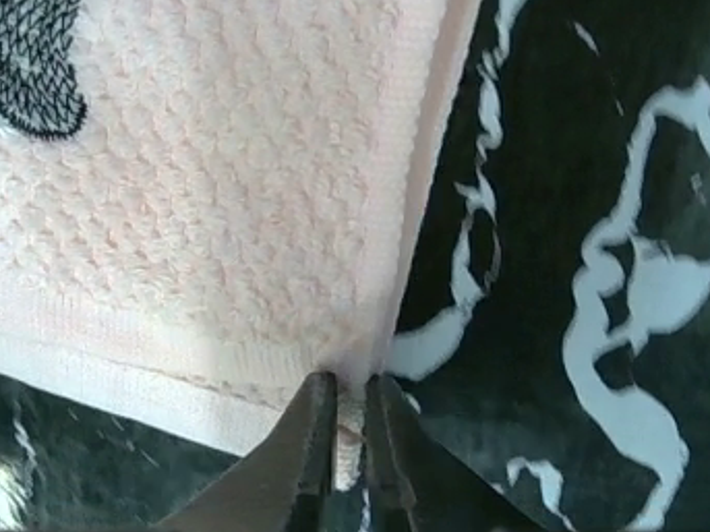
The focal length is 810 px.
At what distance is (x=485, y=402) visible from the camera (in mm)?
149

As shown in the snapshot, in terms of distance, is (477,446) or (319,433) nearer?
(319,433)

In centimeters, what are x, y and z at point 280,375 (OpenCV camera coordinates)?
(-1.4, 2.0, 14.8)

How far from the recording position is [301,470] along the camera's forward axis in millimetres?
99

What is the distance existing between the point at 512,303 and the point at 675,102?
0.042 m

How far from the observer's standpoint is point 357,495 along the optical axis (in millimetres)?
161

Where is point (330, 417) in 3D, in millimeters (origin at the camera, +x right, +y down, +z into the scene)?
(-4, 24, 127)

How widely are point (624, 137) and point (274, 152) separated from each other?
0.182ft

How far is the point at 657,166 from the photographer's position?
128 millimetres

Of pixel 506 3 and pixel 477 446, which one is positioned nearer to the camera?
pixel 506 3

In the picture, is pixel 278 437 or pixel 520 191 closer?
pixel 278 437

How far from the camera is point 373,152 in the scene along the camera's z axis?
0.131m

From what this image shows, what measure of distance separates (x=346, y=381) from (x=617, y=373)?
4.8cm

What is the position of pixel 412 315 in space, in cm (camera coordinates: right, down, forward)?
(1.0, 0.9, 14.4)

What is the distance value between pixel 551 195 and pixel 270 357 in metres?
0.057

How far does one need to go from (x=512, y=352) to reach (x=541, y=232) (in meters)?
0.023

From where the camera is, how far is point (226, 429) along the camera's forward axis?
0.156 meters

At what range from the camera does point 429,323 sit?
0.474 ft

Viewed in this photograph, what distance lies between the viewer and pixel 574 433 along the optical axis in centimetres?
14.8

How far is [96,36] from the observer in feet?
0.430

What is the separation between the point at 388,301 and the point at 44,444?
8.3cm
